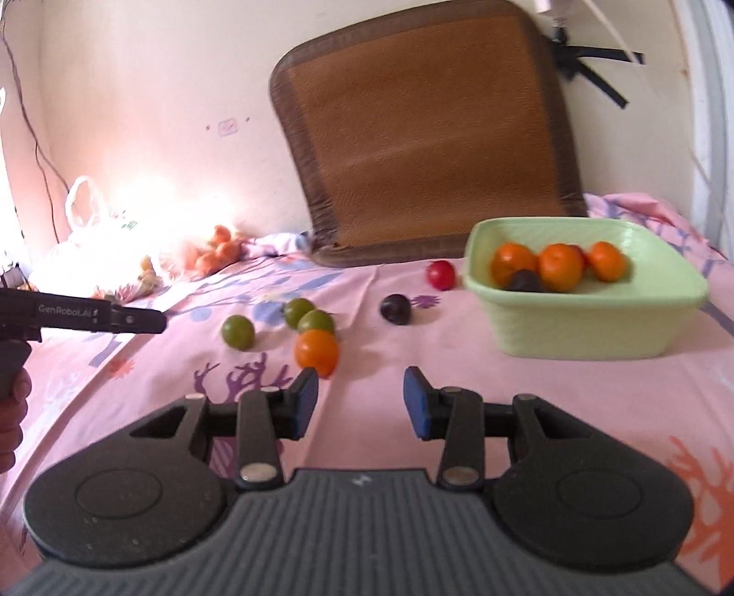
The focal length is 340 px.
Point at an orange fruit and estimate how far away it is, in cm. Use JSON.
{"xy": [559, 262], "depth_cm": 23.6}
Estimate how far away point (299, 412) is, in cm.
9.3
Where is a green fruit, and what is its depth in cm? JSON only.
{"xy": [238, 329], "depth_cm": 25.7}
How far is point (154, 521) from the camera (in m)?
0.04
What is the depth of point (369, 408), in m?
0.19
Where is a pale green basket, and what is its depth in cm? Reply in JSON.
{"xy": [633, 317], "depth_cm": 14.3}
